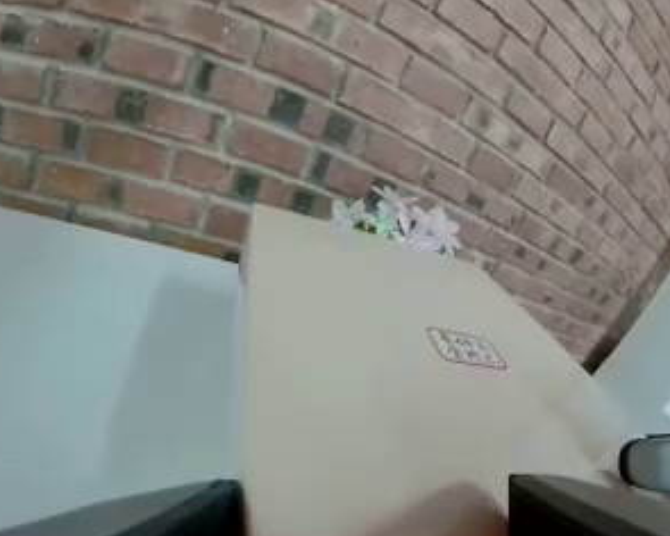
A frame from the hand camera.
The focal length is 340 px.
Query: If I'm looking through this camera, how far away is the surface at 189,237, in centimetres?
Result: 48.8
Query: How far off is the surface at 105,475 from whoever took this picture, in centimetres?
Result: 17.6
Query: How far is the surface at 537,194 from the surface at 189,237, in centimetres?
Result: 61.8
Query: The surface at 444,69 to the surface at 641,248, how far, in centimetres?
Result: 81.7
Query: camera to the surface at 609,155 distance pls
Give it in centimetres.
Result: 59.8
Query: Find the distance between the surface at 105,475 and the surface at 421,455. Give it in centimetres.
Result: 20.6
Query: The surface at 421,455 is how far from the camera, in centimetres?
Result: 10.0
